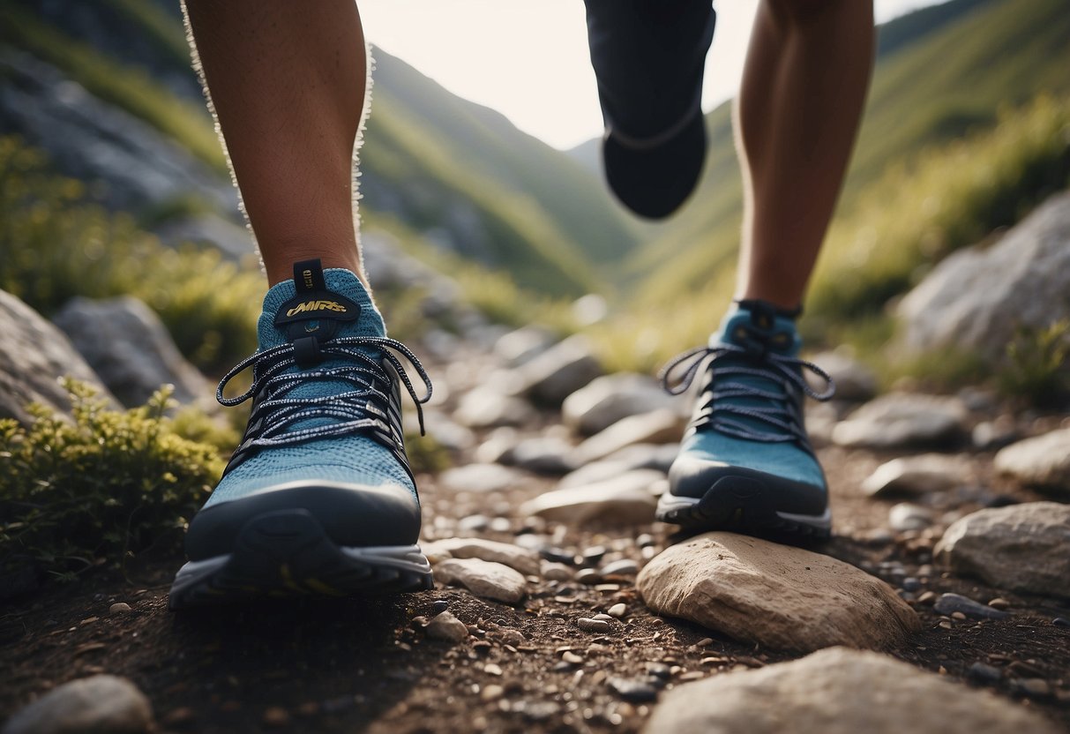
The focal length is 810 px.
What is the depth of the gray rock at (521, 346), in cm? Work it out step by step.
Opposite edges: (499, 361), (550, 331)
Physical size ~ 36.4 cm
Apparent size = sqrt((550 - 499)**2 + (361 - 331)**2) = 59 px
Distance from the camera = focal length * physical size / apparent size = 810 * 36.4 / 59 = 499.7 cm
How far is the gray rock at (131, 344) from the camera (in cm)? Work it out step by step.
Opposite edges: (53, 319), (208, 393)
Physical size ~ 19.1 cm
Apparent size = sqrt((208 - 53)**2 + (393 - 319)**2) = 172 px
Distance from the camera = focal length * physical size / apparent size = 810 * 19.1 / 172 = 89.9 cm
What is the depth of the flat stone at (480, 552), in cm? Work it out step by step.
Opposite edges: (422, 547), (539, 560)
Physical size ~ 8.6 cm
Apparent size = sqrt((539 - 422)**2 + (560 - 547)**2) = 118 px
Distance from the camera = focal length * physical size / apparent size = 810 * 8.6 / 118 = 59.0 cm
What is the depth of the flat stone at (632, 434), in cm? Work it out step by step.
Opposite edges: (573, 449), (686, 421)
Physical size ~ 15.1 cm
Apparent size = sqrt((686 - 573)**2 + (449 - 421)**2) = 116 px
Distance from the camera = focal length * physical size / apparent size = 810 * 15.1 / 116 = 105.4 cm
